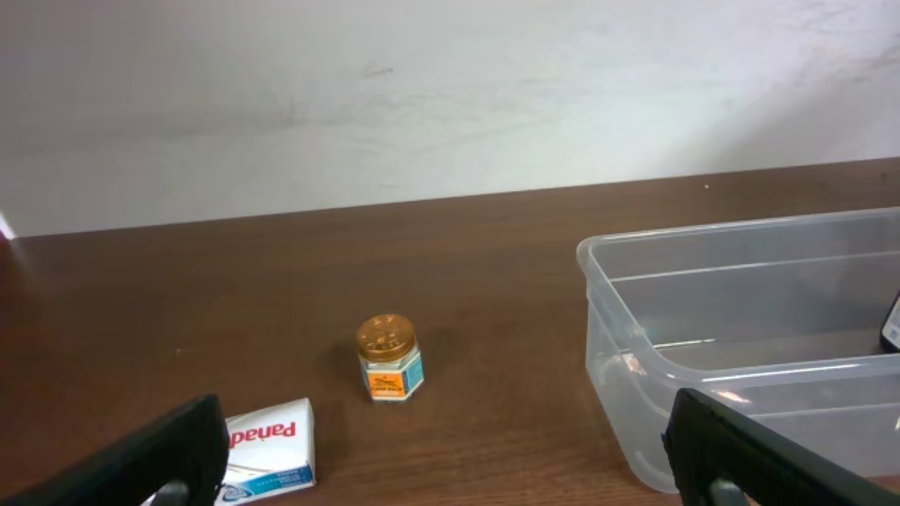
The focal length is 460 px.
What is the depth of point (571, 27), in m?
0.537
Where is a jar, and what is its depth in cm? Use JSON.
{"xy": [386, 335], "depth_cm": 29.9}
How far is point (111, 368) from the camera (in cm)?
36.8
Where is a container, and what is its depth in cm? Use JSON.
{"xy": [738, 308], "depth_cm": 32.4}
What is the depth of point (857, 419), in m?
0.206
